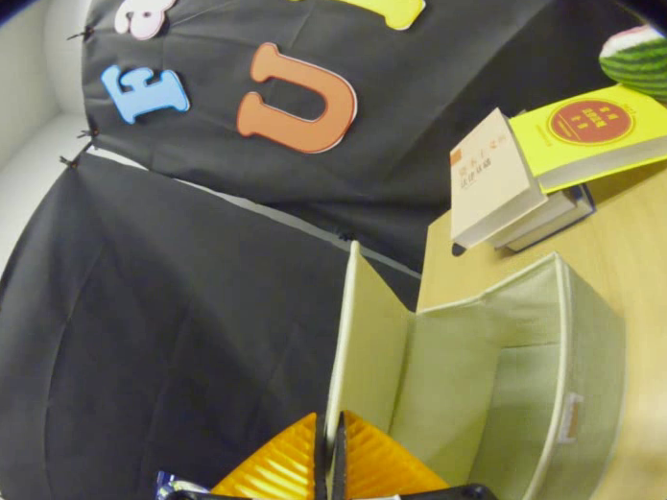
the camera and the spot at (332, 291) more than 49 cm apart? yes
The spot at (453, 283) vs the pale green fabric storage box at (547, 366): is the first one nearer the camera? no
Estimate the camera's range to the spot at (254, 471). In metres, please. 0.074 m
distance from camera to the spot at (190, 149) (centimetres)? 98.2 cm
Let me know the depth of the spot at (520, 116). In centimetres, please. 42.6 cm
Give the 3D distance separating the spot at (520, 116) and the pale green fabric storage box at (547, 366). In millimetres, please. 451 mm
